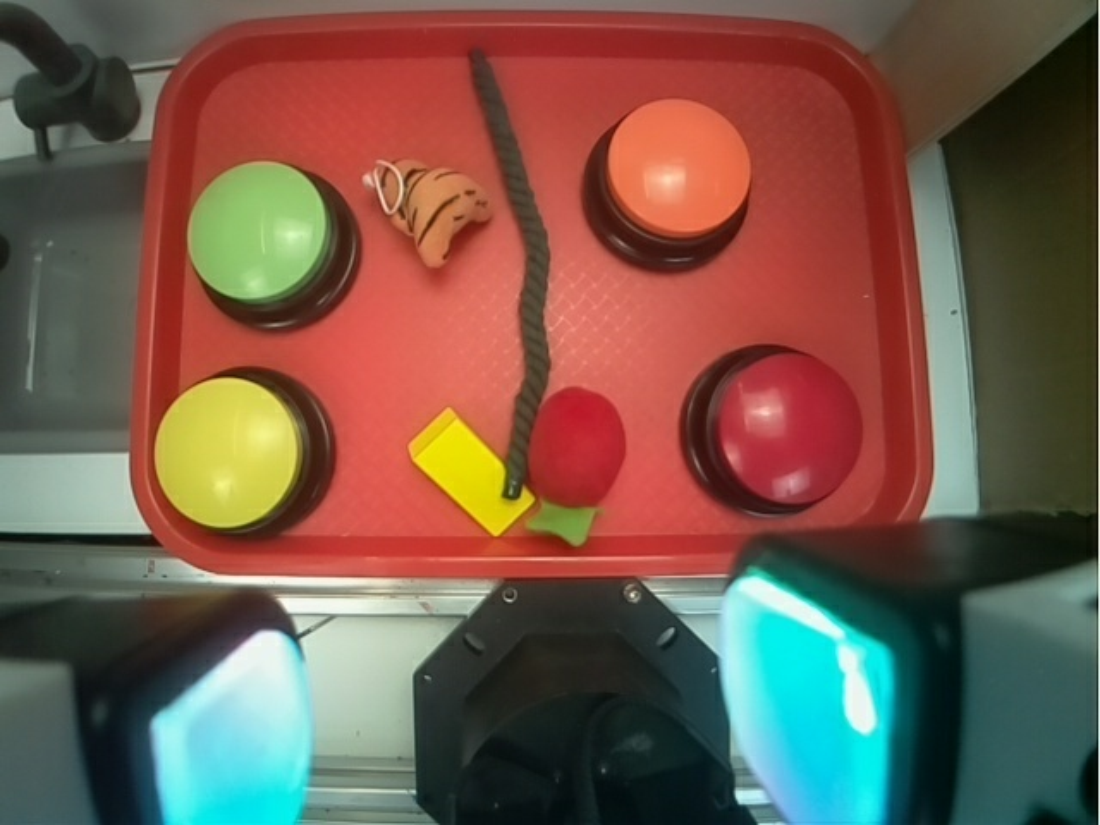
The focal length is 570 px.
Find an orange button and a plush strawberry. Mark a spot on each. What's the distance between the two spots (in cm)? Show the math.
Orange button: pixel (679, 169), depth: about 26.9 cm
Plush strawberry: pixel (576, 440), depth: about 25.2 cm
Difference across the image: about 14.0 cm
Depth difference = 26.9 - 25.2 = 1.7 cm
Straight-line distance = sqrt(difference across the image^2 + depth difference^2) = sqrt(14.0^2 + 1.7^2) = 14.1 cm
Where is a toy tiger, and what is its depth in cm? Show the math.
Position in the image: (439, 207)
Edge pixels: (396, 227), (453, 170)
Apparent span = sqrt((453 - 396)^2 + (227 - 170)^2) = 81 px
Physical span: about 3.9 cm
Distance = focal length * physical span / apparent span = 570 * 3.9 / 81 = 27.4 cm
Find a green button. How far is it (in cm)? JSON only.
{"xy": [263, 232], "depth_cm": 26.5}
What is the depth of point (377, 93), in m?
0.304
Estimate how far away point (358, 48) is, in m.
0.302
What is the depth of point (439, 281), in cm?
29.7
